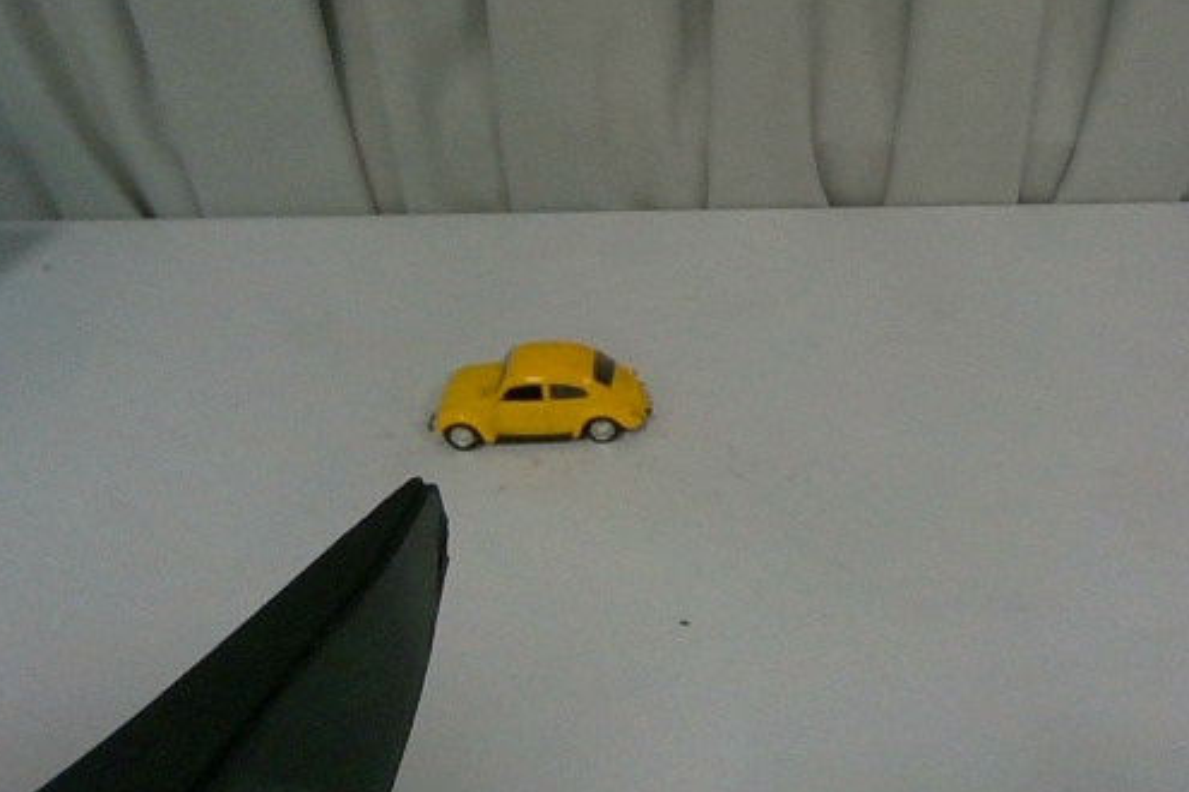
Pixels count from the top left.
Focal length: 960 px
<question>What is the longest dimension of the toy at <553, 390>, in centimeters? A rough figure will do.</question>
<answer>Maybe 9 cm.</answer>
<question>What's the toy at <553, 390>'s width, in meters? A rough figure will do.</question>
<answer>Best guess: 0.04 m.</answer>
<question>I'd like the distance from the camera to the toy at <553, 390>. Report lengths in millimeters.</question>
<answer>The toy at <553, 390> sits about 440 mm away.</answer>
